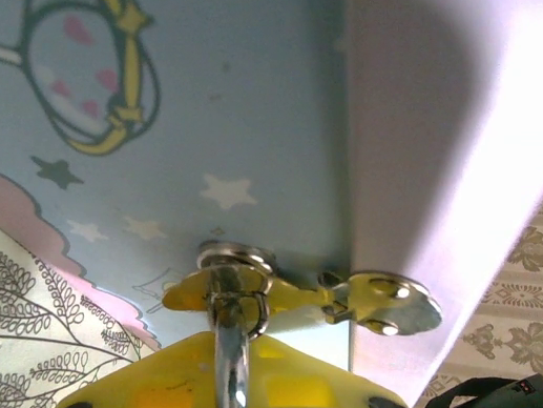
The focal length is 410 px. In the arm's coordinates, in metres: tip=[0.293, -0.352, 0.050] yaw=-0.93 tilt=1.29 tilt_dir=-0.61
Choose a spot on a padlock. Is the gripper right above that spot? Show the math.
Padlock: pixel (197, 291)
Where the gripper would land: (106, 335)
Offset right in the image ≈ -0.019 m (as if seen from straight overhead; perspective puts the point's pixel right of the landing spot)
Offset up in the image ≈ 0.022 m
Image right, in the arm's axes = (cos(yaw), sin(yaw)) = (cos(-0.93), sin(-0.93)) = (0.598, -0.802)
Image up, in the arm's axes = (-sin(yaw), cos(yaw)) = (0.802, 0.598)
Move = offset right × image right + offset up × image up = -0.019 × (0.598, -0.802) + 0.022 × (0.802, 0.598) = (0.006, 0.028) m
Goal = tip + move = (0.293, -0.352) + (0.006, 0.028) = (0.299, -0.324) m
Distance to move = √(0.006² + 0.028²) = 0.029 m
Lined up (within 0.02 m)? 0.029 ≥ 0.02, so no
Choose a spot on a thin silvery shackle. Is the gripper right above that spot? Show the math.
Thin silvery shackle: pixel (229, 382)
Where the gripper would land: (106, 335)
Offset right in the image ≈ -0.029 m (as if seen from straight overhead; perspective puts the point's pixel right of the landing spot)
Offset up in the image ≈ 0.012 m (as if seen from straight overhead; perspective puts the point's pixel below the landing spot)
Image right, in the arm's axes = (cos(yaw), sin(yaw)) = (cos(-0.93), sin(-0.93)) = (0.598, -0.802)
Image up, in the arm's axes = (-sin(yaw), cos(yaw)) = (0.802, 0.598)
Move = offset right × image right + offset up × image up = -0.029 × (0.598, -0.802) + 0.012 × (0.802, 0.598) = (-0.008, 0.030) m
Goal = tip + move = (0.293, -0.352) + (-0.008, 0.030) = (0.285, -0.322) m
Distance to move = √((-0.008)² + 0.030²) = 0.031 m
Lined up (within 0.02 m)? 0.031 ≥ 0.02, so no
